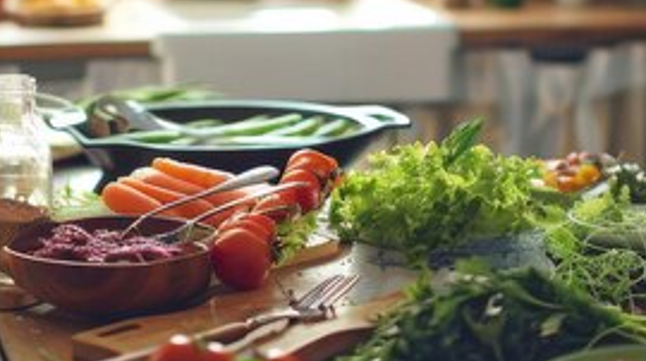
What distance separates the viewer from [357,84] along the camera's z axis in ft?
15.2

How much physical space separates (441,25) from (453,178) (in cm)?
233

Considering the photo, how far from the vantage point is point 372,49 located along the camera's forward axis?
4621mm

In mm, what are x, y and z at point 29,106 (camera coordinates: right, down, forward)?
(-372, -94, 2436)

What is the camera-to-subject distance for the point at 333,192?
2.57 meters

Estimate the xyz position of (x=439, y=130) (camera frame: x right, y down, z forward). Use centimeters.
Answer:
(29, -12, 471)

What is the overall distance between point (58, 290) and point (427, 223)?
0.49 m

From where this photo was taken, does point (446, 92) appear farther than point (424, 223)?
Yes

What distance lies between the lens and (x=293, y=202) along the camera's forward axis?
2.40 meters

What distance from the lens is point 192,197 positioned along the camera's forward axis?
2.37m

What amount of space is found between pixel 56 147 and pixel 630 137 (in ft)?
6.72

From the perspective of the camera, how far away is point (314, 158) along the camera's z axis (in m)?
2.58

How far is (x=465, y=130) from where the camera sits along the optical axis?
246cm

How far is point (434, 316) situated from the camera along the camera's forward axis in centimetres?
190

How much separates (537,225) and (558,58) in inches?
91.1

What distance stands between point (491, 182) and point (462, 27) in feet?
7.57

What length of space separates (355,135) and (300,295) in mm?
612

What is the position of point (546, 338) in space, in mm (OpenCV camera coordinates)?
(222, 156, 1902)

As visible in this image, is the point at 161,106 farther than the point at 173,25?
No

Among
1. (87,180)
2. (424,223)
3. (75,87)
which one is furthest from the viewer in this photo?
(75,87)

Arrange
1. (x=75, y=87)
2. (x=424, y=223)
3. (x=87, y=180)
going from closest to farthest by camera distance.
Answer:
1. (x=424, y=223)
2. (x=87, y=180)
3. (x=75, y=87)

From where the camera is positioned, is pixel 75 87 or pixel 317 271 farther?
pixel 75 87

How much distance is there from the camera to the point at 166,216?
2.37m
